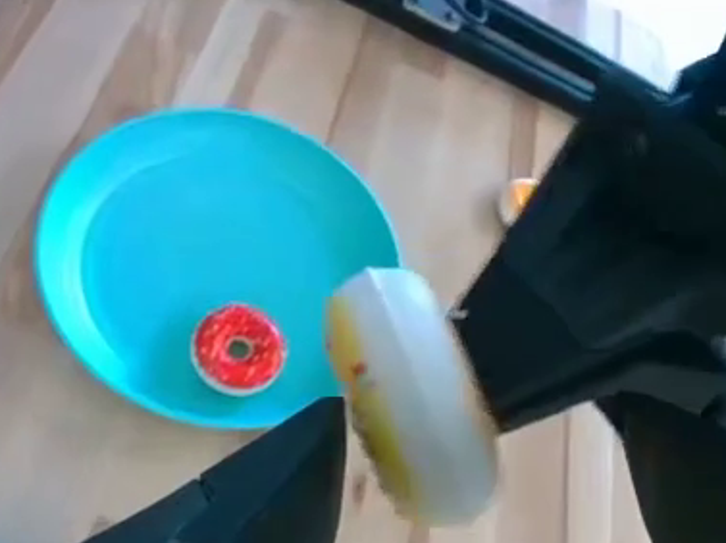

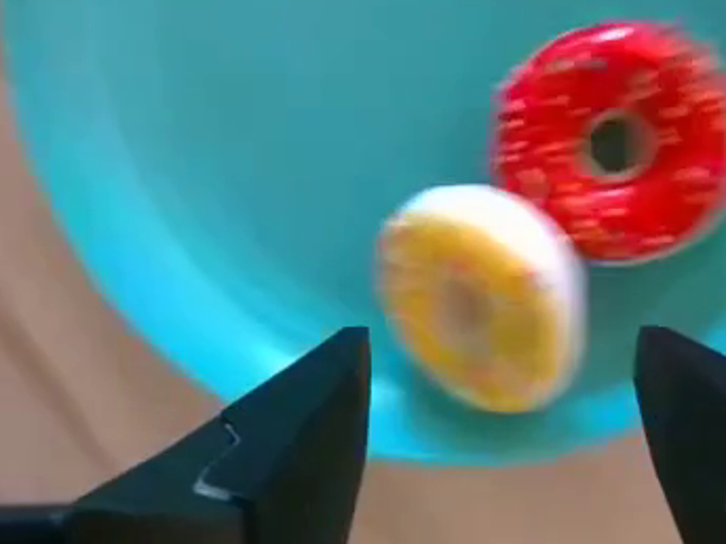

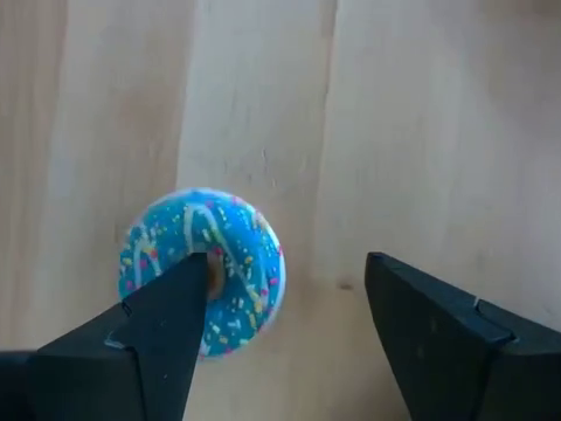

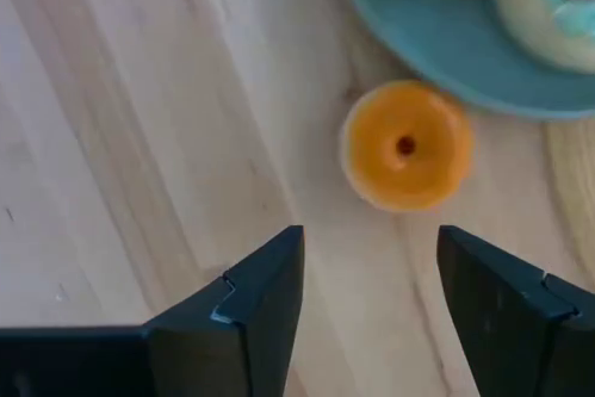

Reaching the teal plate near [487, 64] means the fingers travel 0.046 metres right, 0.045 metres up and 0.062 metres forward.
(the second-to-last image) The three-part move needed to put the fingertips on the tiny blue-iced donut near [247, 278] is 0.014 metres left, 0.001 metres down and 0.001 metres back.
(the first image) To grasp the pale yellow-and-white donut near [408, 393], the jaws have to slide left.
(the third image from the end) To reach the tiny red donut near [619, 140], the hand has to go right.
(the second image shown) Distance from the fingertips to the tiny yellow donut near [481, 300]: 0.026 metres.
